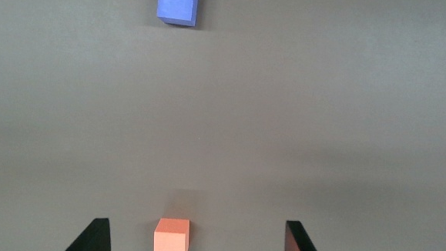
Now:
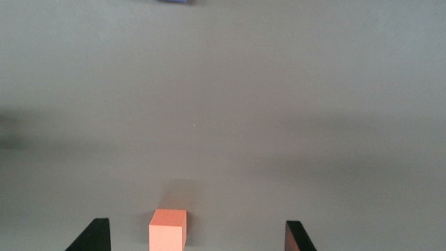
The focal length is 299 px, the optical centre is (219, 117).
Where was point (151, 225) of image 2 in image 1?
[156, 232]
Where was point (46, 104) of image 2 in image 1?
[63, 116]
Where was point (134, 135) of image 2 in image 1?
[143, 147]
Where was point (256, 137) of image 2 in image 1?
[257, 150]
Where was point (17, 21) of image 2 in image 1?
[42, 41]
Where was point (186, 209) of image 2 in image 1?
[189, 219]
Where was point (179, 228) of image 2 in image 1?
[183, 235]
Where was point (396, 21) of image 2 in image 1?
[382, 47]
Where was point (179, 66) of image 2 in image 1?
[187, 84]
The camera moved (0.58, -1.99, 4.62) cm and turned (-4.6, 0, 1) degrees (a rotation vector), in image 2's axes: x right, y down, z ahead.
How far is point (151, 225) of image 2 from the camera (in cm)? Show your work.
Match in image 1: (156, 232)
Lens distortion: small
With the camera's turn undone = (156, 232) rotated by (4.6, 0, -1) degrees = (159, 206)
Parallax in y = 206 − 225 = -19 px
Pixels from centre = 206 − 117 = 89 px
Depth = (focal length × move down − pixels from centre × move ahead) ÷ parallax = (299 × (-1.99) − 89 × 4.62) ÷ (-19) = (-595.01 − 411.18) ÷ (-19) = -1006.19 ÷ (-19) = 53.0 cm
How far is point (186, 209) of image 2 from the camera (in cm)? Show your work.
Match in image 1: (189, 219)
Lens distortion: small
With the camera's turn undone = (189, 219) rotated by (4.6, 0, -1) degrees = (191, 193)
Parallax in y = 193 − 209 = -16 px
Pixels from centre = 193 − 117 = 76 px
Depth = (focal length × move down − pixels from centre × move ahead) ÷ parallax = (299 × (-1.99) − 76 × 4.62) ÷ (-16) = (-595.01 − 351.12) ÷ (-16) = -946.13 ÷ (-16) = 59.1 cm
